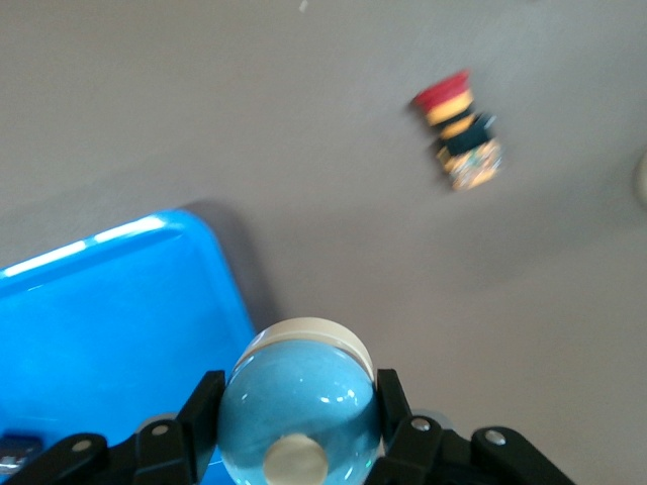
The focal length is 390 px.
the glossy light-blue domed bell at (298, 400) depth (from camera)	121 mm
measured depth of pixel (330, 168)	312 mm
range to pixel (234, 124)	309 mm
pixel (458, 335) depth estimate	336 mm
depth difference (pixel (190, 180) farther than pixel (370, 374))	176 mm
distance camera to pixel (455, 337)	337 mm
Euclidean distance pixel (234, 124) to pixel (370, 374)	236 mm
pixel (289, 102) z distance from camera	304 mm
